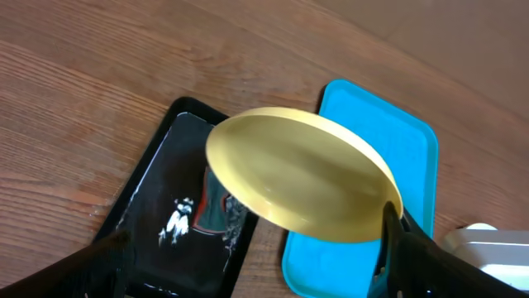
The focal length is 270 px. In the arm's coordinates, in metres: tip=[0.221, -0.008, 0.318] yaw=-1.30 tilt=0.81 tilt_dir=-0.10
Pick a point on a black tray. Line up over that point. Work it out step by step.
Black tray: pixel (186, 269)
Going straight down, the gripper lands at: (182, 231)
Gap right in the image ≈ 0.010 m
Gap up in the image ≈ -0.050 m
Image right, in the arm's axes = (cos(yaw), sin(yaw)) = (cos(-1.30), sin(-1.30)) = (0.267, -0.964)
Image up, in the arm's axes = (-sin(yaw), cos(yaw)) = (0.964, 0.267)
Move = gap right × image right + gap up × image up = 0.010 × (0.267, -0.964) + (-0.050) × (0.964, 0.267) = (-0.046, -0.023) m
Target = tip + move = (0.221, -0.008) + (-0.046, -0.023) = (0.175, -0.031) m
Distance to move = √((-0.046)² + (-0.023)²) = 0.051 m
Lined up before moving (within 0.02 m)? 0.051 ≥ 0.02, so no
